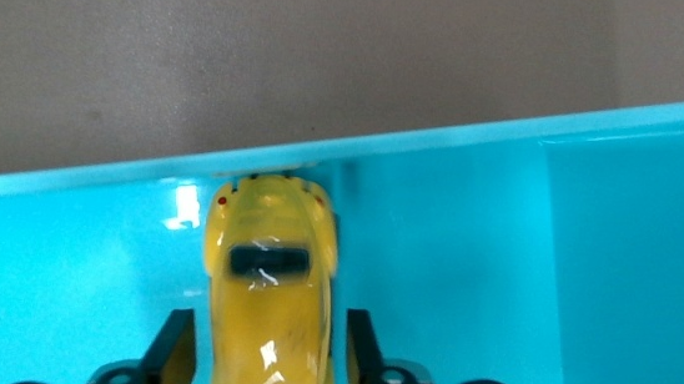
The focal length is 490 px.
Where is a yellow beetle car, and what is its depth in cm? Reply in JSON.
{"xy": [270, 314], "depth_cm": 13.7}
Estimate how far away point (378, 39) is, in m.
0.207
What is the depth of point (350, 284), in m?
0.205
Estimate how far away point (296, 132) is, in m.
0.205
